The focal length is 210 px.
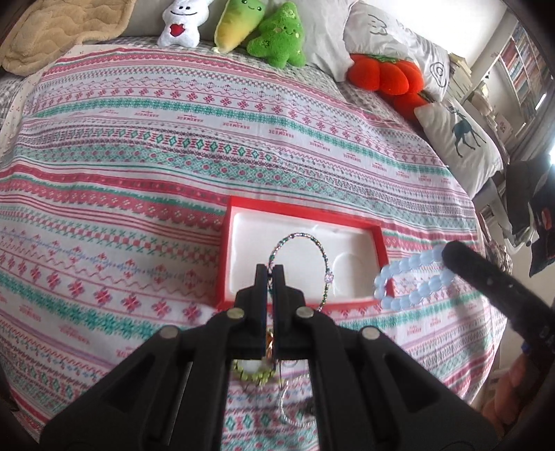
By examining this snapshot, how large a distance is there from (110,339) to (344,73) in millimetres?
899

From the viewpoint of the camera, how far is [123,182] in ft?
0.648

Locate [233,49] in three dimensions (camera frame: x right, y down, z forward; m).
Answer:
(-0.095, -0.455, 0.436)

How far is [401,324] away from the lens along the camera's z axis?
237mm

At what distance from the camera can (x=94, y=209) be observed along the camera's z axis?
6.59 inches

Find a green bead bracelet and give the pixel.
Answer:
(249,377)

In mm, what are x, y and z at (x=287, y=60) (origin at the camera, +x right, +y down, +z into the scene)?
(51, -431, 466)

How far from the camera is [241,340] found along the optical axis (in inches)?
2.62

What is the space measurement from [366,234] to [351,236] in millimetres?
23

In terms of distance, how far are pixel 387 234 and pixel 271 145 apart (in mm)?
225

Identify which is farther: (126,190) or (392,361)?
(126,190)

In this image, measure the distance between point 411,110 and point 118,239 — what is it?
923 mm

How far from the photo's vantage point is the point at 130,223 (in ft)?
0.586

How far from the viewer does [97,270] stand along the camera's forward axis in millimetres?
145

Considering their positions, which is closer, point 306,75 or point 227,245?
point 227,245

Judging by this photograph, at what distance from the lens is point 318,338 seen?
0.064 meters

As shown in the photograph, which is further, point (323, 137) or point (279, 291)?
point (323, 137)

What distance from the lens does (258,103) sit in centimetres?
32.0

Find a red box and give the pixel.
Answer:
[225,264]

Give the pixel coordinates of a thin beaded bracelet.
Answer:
[325,258]
